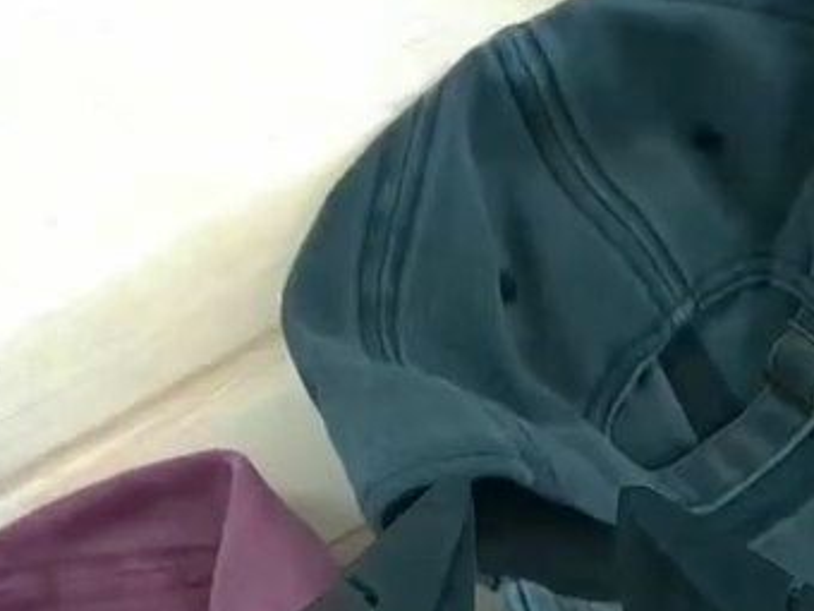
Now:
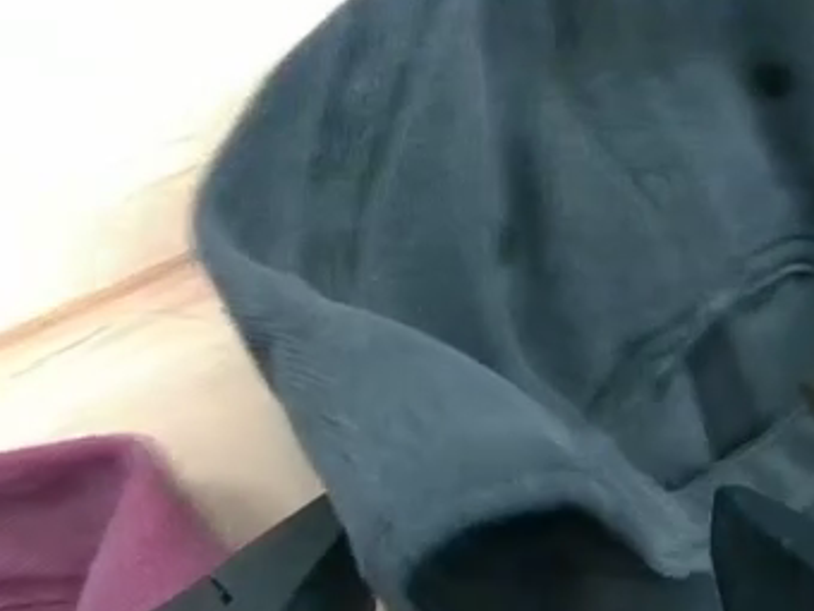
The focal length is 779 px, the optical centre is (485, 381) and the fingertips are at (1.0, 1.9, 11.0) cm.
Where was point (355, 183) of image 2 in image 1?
[391, 262]
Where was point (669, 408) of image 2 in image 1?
[652, 400]
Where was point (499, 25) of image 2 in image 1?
[484, 135]
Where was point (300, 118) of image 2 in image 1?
[350, 222]
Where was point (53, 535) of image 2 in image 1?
[196, 517]
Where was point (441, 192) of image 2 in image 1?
[453, 262]
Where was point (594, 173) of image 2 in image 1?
[574, 230]
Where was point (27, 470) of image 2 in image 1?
[174, 474]
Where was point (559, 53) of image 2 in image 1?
[535, 146]
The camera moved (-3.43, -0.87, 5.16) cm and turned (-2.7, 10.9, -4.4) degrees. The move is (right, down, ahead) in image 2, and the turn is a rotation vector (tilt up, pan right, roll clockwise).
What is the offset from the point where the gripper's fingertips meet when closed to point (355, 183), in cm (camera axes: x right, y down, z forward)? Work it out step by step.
Same point in image 1: (391, 262)
Lens distortion: small
Without the rotation = (391, 262) rotated by (2.7, -10.9, 4.4) degrees = (245, 205)
Shift in x = 245 - 355 = -110 px
Pixels from centre = 245 - 485 = -240 px
Depth = (focal length * move right - pixels from centre * move ahead) / shift = (779 * (-3.43) - (-240) * 5.16) / (-110) = (-2671.97 - (-1238.4)) / (-110) = -1433.57 / (-110) = 13.0 cm
Right of the camera = (x - centre x) * depth / focal length = (355 - 485) * 13.0 / 779 = -2.2 cm
Down from the camera = (y - centre y) * depth / focal length = (183 - 381) * 13.0 / 779 = -3.3 cm
From the fingertips = (right, down, depth) - fingertips = (-2.2, -3.3, 13.0) - (1.0, 1.9, 11.0) = (-3.2, -5.2, 2.0) cm
Would closing now pinch that exact spot? no
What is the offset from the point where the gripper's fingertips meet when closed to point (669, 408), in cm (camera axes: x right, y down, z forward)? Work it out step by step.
Same point in image 1: (652, 400)
Lens distortion: small
Without the rotation = (652, 400) rotated by (2.7, -10.9, 4.4) degrees = (501, 370)
Shift in x = 501 - 669 = -168 px
Pixels from centre = 501 - 485 = 16 px
Depth = (focal length * move right - pixels from centre * move ahead) / shift = (779 * (-3.43) - 16 * 5.16) / (-168) = (-2671.97 - 82.56) / (-168) = -2754.53 / (-168) = 16.4 cm
Right of the camera = (x - centre x) * depth / focal length = (669 - 485) * 16.4 / 779 = 3.9 cm
Down from the camera = (y - centre y) * depth / focal length = (408 - 381) * 16.4 / 779 = 0.6 cm
From the fingertips = (right, down, depth) - fingertips = (3.9, 0.6, 16.4) - (1.0, 1.9, 11.0) = (2.9, -1.3, 5.4) cm
Would closing now pinch that exact spot? no
